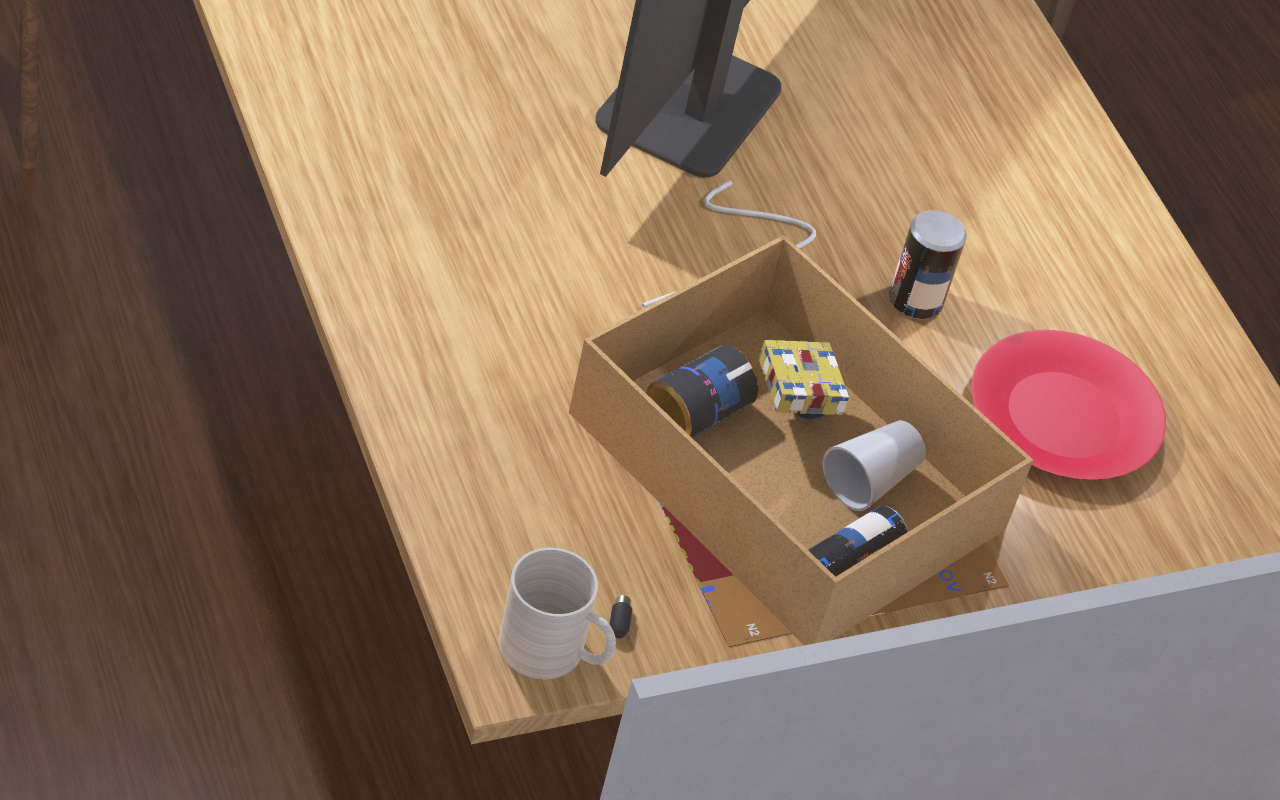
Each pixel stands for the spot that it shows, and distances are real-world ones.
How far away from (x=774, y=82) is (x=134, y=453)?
1.161 metres

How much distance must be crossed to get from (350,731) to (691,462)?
1043mm

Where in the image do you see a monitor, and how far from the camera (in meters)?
(685, 87), 3.623 meters

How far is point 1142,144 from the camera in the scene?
16.519 ft

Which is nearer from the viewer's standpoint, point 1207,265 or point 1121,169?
point 1121,169

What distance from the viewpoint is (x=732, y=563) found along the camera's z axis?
3.117 meters

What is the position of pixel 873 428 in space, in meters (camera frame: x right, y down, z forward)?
(0.263, 0.032, 3.298)

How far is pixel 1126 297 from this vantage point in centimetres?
351.2

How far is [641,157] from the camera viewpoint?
354.0 cm

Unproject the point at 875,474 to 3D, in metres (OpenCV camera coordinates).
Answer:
(0.255, 0.081, 3.163)

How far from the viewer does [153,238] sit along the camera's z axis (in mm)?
4512

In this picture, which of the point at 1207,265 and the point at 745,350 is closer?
the point at 745,350

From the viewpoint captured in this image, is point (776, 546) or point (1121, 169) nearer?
point (776, 546)

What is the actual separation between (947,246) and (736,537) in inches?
18.83

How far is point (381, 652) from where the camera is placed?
13.302 ft

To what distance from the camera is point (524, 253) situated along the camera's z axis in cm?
339.9

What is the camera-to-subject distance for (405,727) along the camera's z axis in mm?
3977

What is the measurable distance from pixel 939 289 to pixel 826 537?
0.379 meters

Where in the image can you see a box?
[803, 377]
